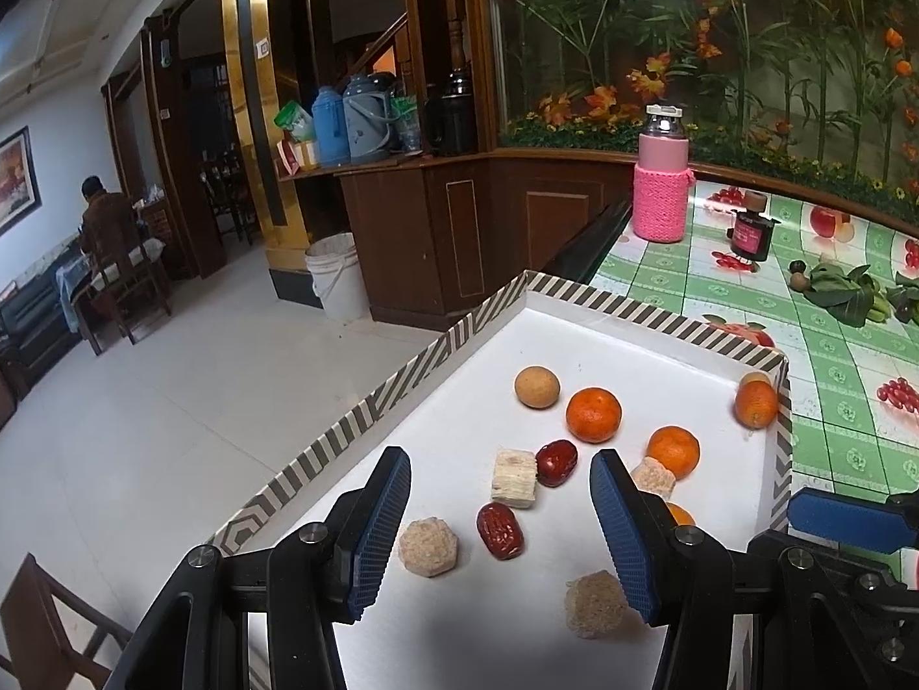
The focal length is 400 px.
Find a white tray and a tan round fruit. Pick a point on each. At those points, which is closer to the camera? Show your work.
White tray: pixel (469, 681), depth ≈ 12.8 cm
Tan round fruit: pixel (537, 387), depth ≈ 24.0 cm
Compare the depths: 12.8 < 24.0
Closer to the camera: white tray
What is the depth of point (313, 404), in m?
1.41
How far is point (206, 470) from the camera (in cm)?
114.1
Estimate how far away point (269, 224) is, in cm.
184.9
